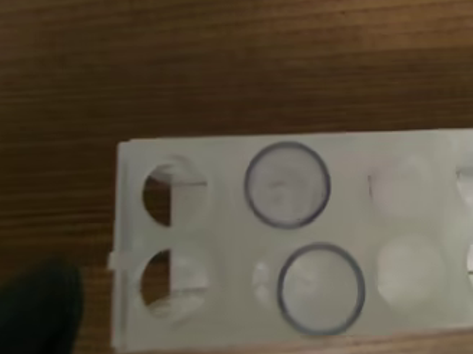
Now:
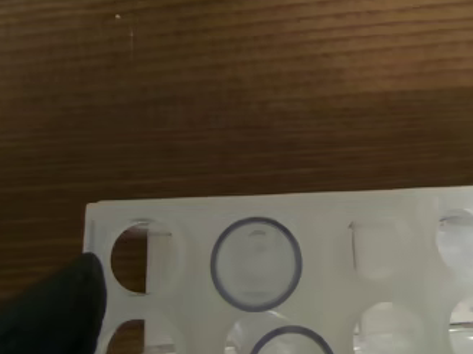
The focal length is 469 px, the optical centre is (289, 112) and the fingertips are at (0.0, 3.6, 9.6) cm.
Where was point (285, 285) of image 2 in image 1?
[316, 204]
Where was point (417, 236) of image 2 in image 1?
[436, 175]
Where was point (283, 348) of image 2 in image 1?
[308, 275]
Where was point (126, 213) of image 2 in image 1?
[157, 151]
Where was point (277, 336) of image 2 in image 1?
[307, 252]
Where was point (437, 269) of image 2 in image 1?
[456, 205]
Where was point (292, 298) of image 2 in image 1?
[321, 219]
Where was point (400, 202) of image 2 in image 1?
[419, 142]
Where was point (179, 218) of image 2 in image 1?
[208, 155]
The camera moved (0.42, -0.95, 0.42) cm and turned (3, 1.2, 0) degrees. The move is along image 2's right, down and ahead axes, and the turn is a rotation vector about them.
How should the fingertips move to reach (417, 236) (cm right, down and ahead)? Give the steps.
In image 1: (436, 175)
Lens distortion: small
Without the rotation = (436, 175) rotated by (-3, -1.2, 0) degrees = (426, 200)
Parallax in y = 200 - 236 = -36 px
Pixels from centre = 200 - 112 = 88 px
Depth = (focal length · move down - pixels from centre · move ahead) / parallax = (469 · (-0.95) - 88 · 0.42) / (-36) = (-445.55 - 36.96) / (-36) = -482.51 / (-36) = 13.4 cm
Right of the camera = (x - centre x) · depth / focal length = (417 - 289) · 13.4 / 469 = 3.7 cm
Down from the camera = (y - centre y) · depth / focal length = (236 - 112) · 13.4 / 469 = 3.5 cm
From the fingertips = (right, down, depth) - fingertips = (3.7, 3.5, 13.4) - (0.0, 3.6, 9.6) = (3.7, -0.1, 3.8) cm
Between the fingers? no
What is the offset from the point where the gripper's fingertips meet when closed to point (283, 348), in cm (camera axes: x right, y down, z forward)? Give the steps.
In image 1: (308, 275)
Lens distortion: small
Without the rotation = (308, 275) rotated by (-3, -1.2, 0) degrees = (298, 303)
Parallax in y = 303 - 348 = -45 px
Pixels from centre = 303 - 112 = 191 px
Depth = (focal length · move down - pixels from centre · move ahead) / parallax = (469 · (-0.95) - 191 · 0.42) / (-45) = (-445.55 - 80.22) / (-45) = -525.77 / (-45) = 11.7 cm
Right of the camera = (x - centre x) · depth / focal length = (283 - 289) · 11.7 / 469 = -0.1 cm
Down from the camera = (y - centre y) · depth / focal length = (348 - 112) · 11.7 / 469 = 5.9 cm
From the fingertips = (right, down, depth) - fingertips = (-0.1, 5.9, 11.7) - (0.0, 3.6, 9.6) = (-0.1, 2.3, 2.1) cm
Between the fingers? no
